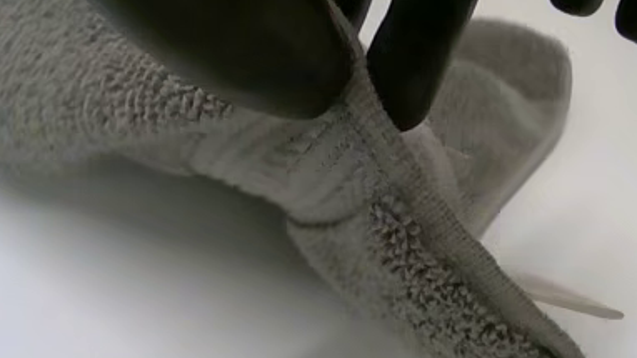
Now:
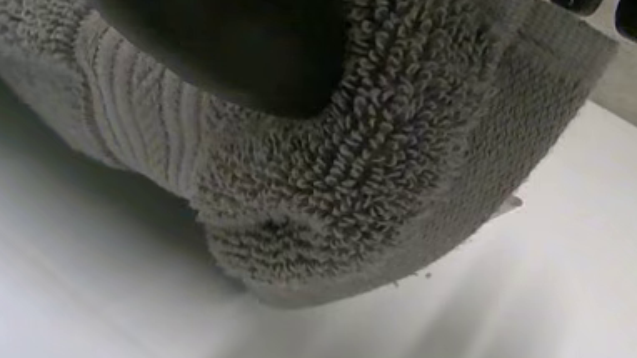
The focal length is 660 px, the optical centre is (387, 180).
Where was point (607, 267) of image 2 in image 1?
out of view
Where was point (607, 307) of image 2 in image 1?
out of view
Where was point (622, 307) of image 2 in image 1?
out of view
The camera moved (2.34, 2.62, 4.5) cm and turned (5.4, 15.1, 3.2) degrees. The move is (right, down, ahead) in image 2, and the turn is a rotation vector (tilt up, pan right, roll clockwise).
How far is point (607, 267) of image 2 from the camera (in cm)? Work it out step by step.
In image 1: out of view, so can't triangulate
Estimated depth: about 45.5 cm
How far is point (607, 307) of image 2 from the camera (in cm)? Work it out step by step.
In image 1: out of view, so can't triangulate
Estimated depth: about 42.5 cm
